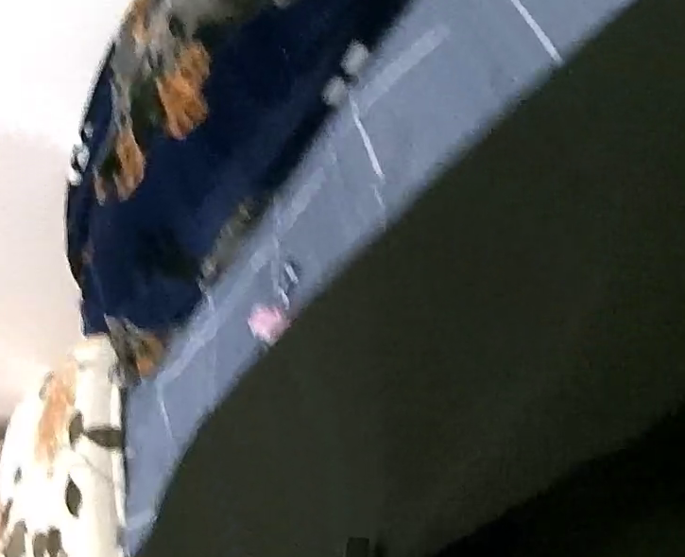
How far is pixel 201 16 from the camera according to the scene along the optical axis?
0.378 metres

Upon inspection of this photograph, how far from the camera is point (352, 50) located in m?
0.374

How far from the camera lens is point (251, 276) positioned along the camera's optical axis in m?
0.459

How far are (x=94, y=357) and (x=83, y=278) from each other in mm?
131

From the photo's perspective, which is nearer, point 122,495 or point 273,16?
point 273,16

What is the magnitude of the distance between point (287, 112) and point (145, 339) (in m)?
0.326

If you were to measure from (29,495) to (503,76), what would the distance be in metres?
0.863

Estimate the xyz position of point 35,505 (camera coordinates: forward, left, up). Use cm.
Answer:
(74.1, 47.2, -31.5)

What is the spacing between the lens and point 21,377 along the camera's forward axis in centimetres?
98.1

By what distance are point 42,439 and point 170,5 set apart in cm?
68.4

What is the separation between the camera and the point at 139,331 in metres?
0.598

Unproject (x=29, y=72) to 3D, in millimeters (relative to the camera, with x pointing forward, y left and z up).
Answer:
(548, 339, 244)

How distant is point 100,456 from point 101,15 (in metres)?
0.551

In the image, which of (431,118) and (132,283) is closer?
(431,118)

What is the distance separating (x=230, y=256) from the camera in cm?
50.0

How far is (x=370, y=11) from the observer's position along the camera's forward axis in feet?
1.151

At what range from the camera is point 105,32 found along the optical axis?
0.535 meters

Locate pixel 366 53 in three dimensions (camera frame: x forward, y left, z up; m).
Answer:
(0.375, -0.014, 0.154)

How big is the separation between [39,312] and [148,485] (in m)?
0.422

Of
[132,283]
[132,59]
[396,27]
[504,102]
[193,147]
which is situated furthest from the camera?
[132,283]

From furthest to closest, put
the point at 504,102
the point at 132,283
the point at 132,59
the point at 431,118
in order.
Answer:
1. the point at 132,283
2. the point at 132,59
3. the point at 431,118
4. the point at 504,102

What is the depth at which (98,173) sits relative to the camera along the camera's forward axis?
1.772 feet
